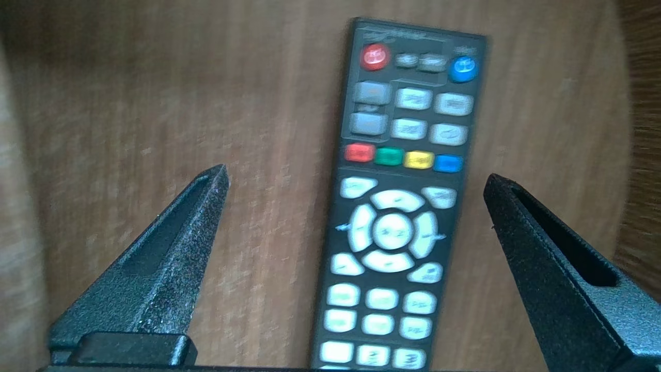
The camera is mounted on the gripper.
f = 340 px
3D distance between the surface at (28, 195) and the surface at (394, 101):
149mm
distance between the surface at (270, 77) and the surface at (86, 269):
112mm
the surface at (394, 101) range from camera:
124mm
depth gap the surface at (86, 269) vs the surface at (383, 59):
21mm
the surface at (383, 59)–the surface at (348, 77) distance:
14mm
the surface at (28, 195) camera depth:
134mm
